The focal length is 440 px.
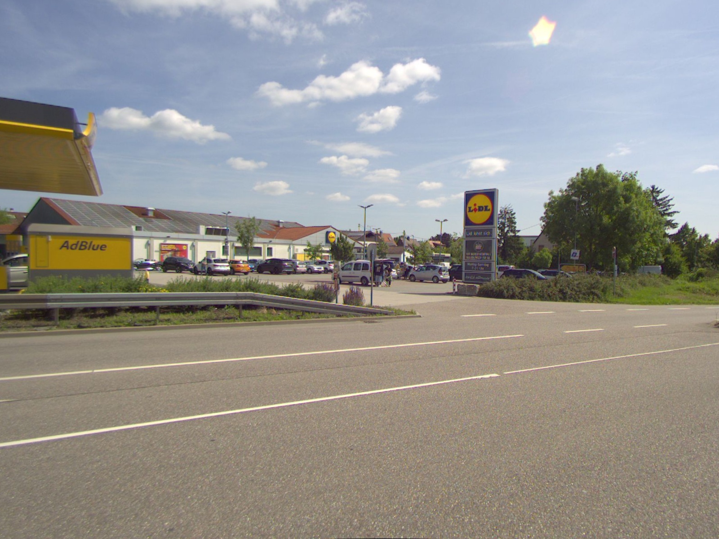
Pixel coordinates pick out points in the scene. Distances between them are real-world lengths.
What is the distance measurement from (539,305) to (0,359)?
1660 cm

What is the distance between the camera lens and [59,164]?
19894 mm

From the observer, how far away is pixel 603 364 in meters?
6.85

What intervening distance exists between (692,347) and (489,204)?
1765 centimetres

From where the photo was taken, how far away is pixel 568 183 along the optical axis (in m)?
29.7

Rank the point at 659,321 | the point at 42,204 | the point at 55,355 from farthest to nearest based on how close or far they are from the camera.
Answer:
the point at 42,204 > the point at 659,321 > the point at 55,355

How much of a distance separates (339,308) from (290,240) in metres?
58.9

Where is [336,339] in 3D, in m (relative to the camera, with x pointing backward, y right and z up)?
(-9.11, -0.45, -1.38)

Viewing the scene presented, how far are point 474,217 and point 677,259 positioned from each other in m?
55.8

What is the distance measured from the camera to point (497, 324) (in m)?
11.7

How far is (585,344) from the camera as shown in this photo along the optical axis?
28.8 feet

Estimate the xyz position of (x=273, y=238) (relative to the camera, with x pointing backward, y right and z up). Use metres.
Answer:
(-68.48, -13.05, 4.56)

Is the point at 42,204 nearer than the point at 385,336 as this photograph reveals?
No

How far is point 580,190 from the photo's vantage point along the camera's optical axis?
95.6ft

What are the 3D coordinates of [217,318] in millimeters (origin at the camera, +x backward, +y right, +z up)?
(-11645, -3654, -1207)

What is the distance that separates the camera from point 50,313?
11.1m

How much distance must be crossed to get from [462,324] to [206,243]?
2101 inches

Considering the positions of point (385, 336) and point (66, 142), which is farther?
point (66, 142)

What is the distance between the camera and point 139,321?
10.7 m

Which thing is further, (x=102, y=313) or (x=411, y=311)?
(x=411, y=311)

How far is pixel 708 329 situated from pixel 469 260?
15476 millimetres

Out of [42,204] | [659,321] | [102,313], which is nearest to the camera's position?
[102,313]

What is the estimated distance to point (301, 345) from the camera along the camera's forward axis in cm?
836
